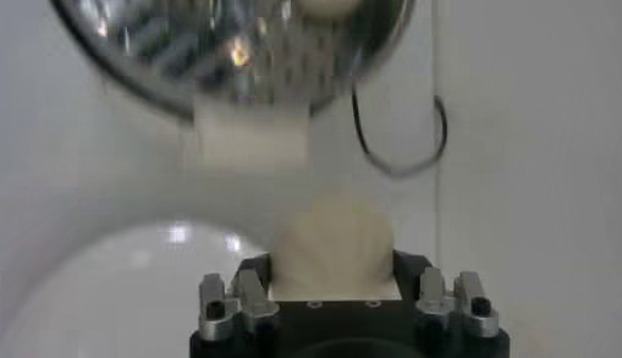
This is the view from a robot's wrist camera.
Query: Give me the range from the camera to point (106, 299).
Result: 374 millimetres
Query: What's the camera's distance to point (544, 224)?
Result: 466 millimetres
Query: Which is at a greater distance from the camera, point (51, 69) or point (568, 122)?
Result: point (568, 122)
